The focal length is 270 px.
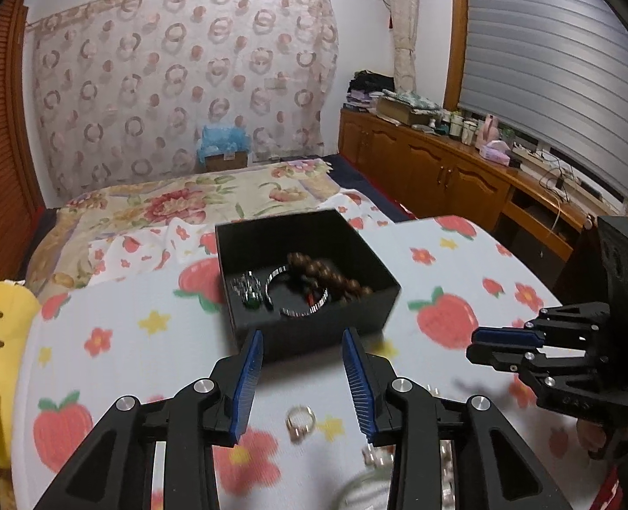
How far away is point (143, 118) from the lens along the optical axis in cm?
141.1

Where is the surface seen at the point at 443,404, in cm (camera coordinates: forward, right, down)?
(6.6, 4.0, 4.5)

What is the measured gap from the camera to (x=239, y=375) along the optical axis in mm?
83

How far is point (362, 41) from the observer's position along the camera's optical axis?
5.540 ft

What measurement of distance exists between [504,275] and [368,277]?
0.781ft

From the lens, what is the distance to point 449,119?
1.508m

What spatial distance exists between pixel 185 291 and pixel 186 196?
3.025 feet

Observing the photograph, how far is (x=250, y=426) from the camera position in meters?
0.156

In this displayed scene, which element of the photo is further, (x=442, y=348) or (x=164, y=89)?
(x=164, y=89)

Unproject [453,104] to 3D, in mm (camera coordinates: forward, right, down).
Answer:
(1541, 1021, -1110)

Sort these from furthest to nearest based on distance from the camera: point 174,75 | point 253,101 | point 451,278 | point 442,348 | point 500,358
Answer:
point 253,101 > point 174,75 > point 451,278 > point 442,348 > point 500,358

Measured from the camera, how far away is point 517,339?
0.147 meters

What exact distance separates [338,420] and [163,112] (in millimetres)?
2017

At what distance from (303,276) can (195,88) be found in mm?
1893

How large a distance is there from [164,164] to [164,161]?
0.028 metres

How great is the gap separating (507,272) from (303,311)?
1.011ft

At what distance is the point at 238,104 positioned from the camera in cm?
170.3

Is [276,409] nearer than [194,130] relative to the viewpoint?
Yes

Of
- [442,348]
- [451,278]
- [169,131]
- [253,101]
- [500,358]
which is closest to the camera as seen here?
[500,358]

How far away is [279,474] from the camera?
13.0 centimetres

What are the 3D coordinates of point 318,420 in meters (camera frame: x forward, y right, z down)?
(0.165, 0.004, 0.118)

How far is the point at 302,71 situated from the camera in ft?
5.559

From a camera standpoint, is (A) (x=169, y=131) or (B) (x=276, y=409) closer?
(B) (x=276, y=409)
